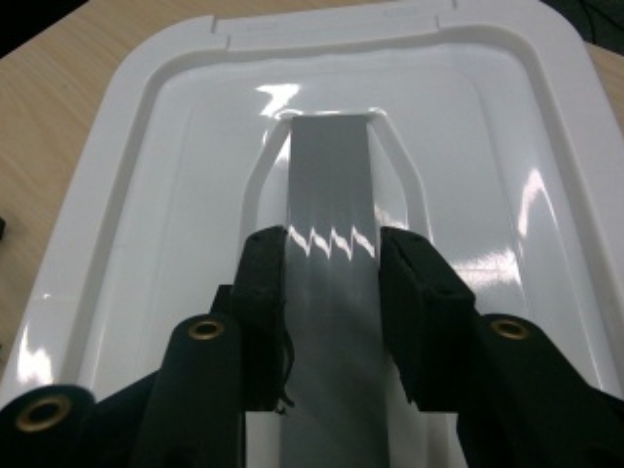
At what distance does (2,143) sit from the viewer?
34.4 centimetres

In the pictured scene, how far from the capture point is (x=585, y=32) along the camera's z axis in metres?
1.226

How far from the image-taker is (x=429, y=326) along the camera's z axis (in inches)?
2.89

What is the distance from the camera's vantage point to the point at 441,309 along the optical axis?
0.239 ft

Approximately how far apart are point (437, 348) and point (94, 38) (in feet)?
1.465

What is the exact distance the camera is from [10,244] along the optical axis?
298mm

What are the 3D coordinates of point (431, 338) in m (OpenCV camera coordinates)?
(0.021, 0.018, 0.074)

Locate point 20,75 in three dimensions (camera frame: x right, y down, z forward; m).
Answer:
(-0.272, -0.148, 0.381)

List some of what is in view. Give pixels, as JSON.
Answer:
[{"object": "flat grey handle", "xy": [332, 166]}, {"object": "lid", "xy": [164, 155]}]

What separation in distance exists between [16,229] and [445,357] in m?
0.334

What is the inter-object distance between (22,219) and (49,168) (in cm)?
4.6

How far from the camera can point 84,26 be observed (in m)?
0.405

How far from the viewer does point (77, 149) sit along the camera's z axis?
0.333 meters

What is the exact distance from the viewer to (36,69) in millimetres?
383
